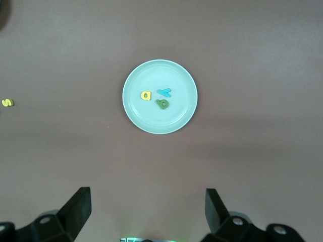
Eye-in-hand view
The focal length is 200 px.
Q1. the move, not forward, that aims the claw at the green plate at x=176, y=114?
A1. Right: 2.1 in; up: 1.4 in

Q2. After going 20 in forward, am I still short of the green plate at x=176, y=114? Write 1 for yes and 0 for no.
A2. 0

